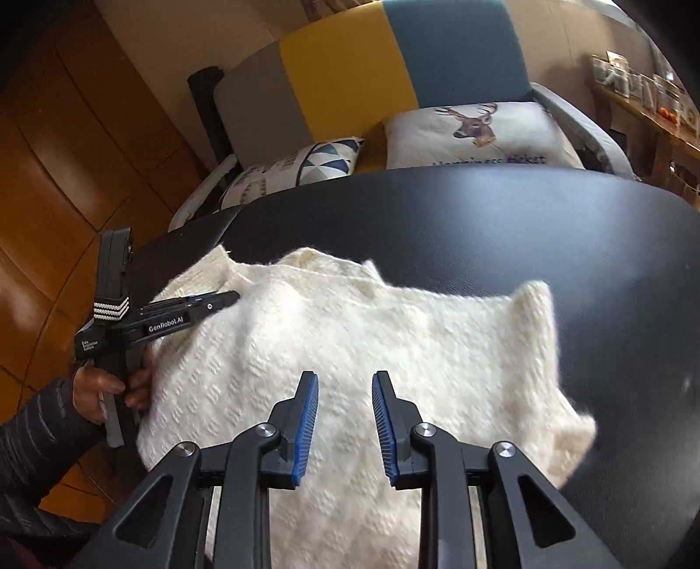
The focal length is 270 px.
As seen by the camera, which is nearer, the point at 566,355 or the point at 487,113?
the point at 566,355

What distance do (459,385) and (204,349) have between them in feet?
0.673

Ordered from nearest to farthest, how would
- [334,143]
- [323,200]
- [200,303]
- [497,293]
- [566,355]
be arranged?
[566,355] < [497,293] < [200,303] < [323,200] < [334,143]

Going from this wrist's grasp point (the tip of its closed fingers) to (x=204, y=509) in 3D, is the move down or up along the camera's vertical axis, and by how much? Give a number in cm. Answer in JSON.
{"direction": "down", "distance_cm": 2.0}

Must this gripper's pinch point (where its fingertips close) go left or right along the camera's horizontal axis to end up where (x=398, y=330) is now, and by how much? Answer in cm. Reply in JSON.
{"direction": "right", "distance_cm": 3.6}

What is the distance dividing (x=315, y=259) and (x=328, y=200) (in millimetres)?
117

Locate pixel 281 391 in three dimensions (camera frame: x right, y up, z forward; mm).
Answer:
(-42, -57, 169)

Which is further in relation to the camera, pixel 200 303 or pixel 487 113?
pixel 487 113

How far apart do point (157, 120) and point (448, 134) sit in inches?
58.71

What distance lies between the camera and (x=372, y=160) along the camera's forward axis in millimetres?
708

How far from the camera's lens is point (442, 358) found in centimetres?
16.1

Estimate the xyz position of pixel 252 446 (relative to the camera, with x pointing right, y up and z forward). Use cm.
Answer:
(-2.7, -4.1, 6.7)

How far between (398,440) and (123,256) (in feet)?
0.817

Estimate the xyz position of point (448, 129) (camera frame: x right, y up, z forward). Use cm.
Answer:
(24.3, 40.9, 49.9)

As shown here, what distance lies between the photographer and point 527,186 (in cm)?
22.9

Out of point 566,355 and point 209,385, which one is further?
point 209,385

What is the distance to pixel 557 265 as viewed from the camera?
0.171m

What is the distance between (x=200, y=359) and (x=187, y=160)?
1.566m

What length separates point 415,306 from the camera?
19.2cm

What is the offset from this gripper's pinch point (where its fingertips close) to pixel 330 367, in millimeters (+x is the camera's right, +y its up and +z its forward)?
(-10, -5, 47)

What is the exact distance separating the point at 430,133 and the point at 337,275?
20.46 inches

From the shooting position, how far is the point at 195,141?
120.2cm

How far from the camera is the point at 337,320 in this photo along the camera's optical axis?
0.663ft

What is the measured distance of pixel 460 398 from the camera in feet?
0.461

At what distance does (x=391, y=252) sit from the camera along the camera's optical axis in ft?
0.785

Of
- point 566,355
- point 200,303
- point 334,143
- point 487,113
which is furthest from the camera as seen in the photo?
point 334,143

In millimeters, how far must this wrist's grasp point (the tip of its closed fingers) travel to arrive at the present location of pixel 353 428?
43
